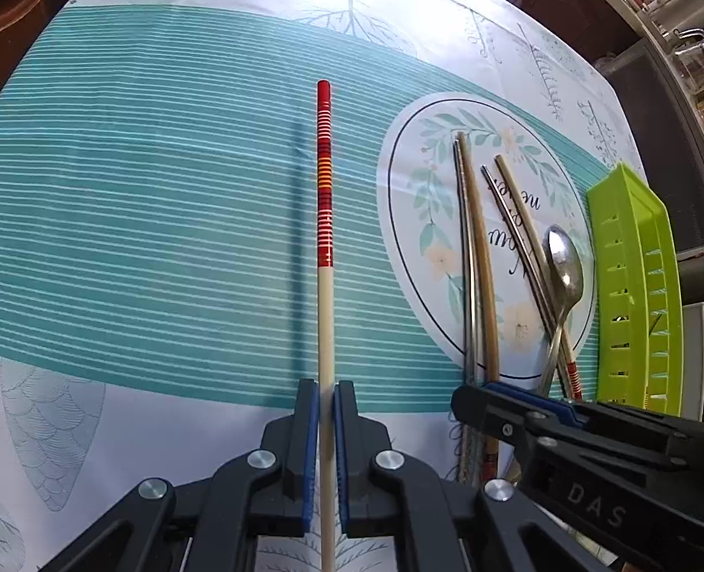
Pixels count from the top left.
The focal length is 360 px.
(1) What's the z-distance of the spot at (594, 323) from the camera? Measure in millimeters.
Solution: 232 mm.
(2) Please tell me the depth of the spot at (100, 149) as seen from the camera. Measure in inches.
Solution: 5.2 in.
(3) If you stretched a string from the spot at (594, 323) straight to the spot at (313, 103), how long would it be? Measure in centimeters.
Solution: 25.4 cm.
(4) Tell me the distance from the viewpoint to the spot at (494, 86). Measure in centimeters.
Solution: 24.4 cm.
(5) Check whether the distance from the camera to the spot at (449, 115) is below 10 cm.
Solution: No.
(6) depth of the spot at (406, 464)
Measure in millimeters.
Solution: 76 mm.
